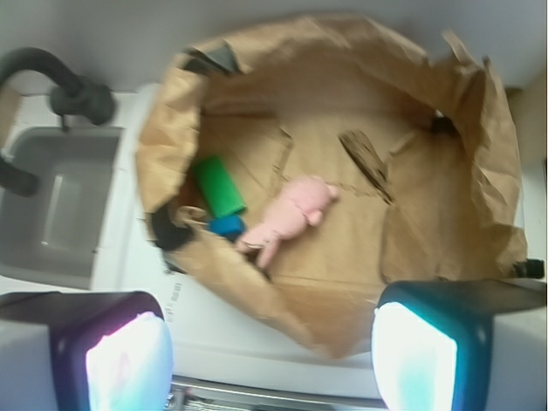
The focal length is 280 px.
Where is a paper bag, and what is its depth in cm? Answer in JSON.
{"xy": [479, 128], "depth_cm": 17.5}
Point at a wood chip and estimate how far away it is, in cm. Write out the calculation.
Pixel: (366, 160)
Endpoints: (361, 171), (380, 159)
Span in the image = sqrt((380 - 361)**2 + (171 - 159)**2) = 22 px
Real span ~ 2.0 cm
Distance from the camera = focal length * real span / span in the image = 280 * 2.0 / 22 = 25.5 cm
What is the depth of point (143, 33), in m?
0.248
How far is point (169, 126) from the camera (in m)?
0.184
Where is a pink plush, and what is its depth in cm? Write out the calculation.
Pixel: (292, 214)
Endpoints: (257, 255), (322, 181)
Span in the image = sqrt((322 - 257)**2 + (255 - 181)**2) = 98 px
Real span ~ 8.6 cm
Distance from the camera = focal length * real span / span in the image = 280 * 8.6 / 98 = 24.6 cm
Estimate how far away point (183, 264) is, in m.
0.160
